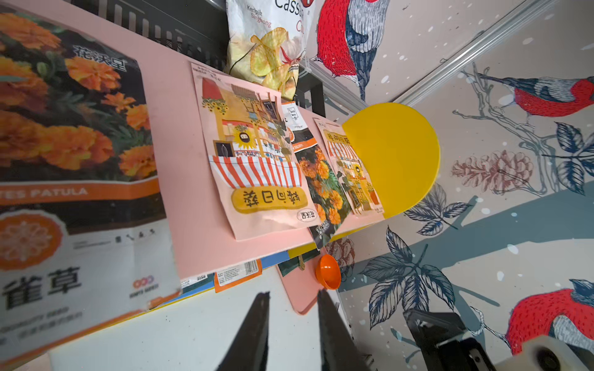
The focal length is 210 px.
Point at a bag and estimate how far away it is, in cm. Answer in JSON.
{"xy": [258, 175], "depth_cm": 19.8}
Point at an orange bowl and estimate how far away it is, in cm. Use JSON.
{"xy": [326, 267], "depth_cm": 77.4}
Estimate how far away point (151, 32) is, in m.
0.278
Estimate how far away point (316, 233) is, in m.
0.224
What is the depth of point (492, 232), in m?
0.578
